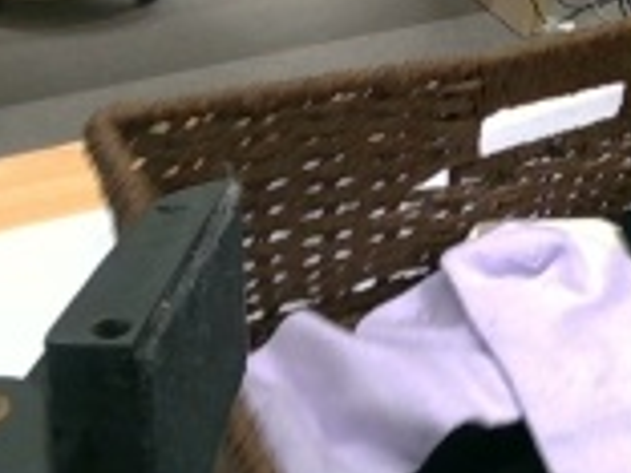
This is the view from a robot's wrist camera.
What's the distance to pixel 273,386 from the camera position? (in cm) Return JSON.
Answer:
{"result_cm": 31.9}
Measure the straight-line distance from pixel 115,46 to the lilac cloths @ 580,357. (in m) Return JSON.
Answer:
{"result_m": 1.668}
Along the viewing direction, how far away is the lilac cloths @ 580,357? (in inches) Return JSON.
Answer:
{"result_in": 12.5}
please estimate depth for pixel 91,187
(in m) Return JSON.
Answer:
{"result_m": 0.493}
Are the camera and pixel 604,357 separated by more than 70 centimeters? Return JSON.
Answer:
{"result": false}
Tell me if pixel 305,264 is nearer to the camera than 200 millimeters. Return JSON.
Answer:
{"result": false}
